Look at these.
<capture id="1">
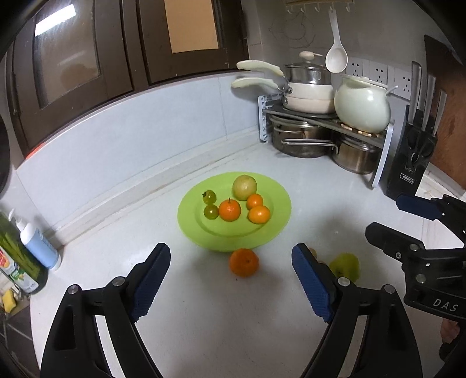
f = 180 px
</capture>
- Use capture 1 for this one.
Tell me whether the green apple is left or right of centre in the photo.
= right
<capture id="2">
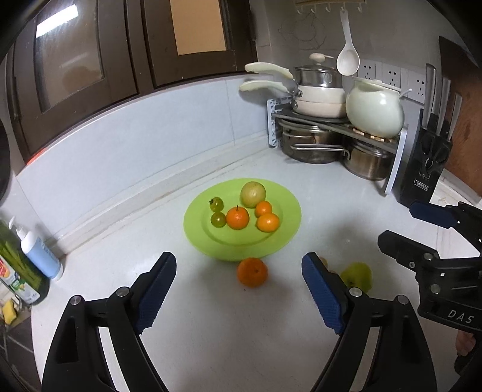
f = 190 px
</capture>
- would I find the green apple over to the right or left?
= right
